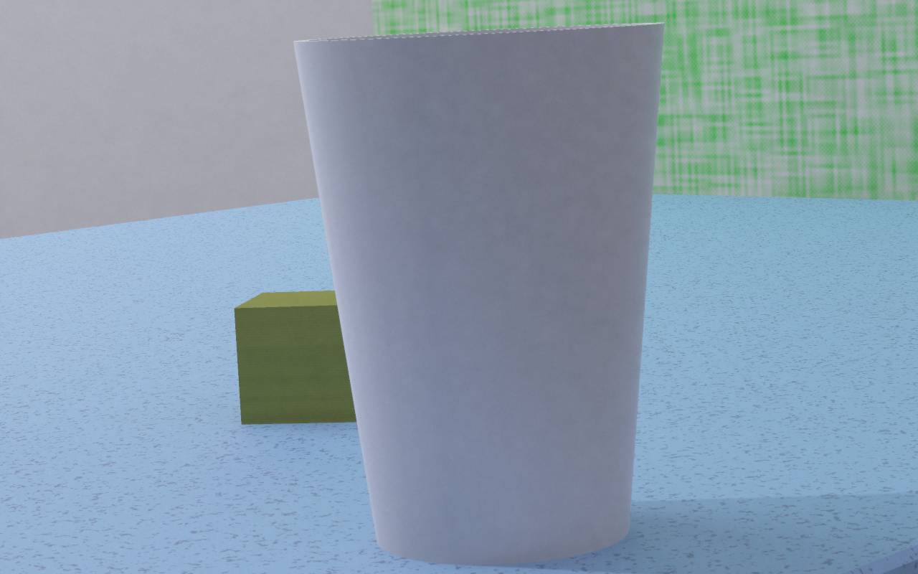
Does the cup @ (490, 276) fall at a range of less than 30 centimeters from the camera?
Nope.
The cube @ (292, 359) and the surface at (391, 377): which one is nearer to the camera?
surface at (391, 377)
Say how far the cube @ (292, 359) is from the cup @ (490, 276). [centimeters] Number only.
18
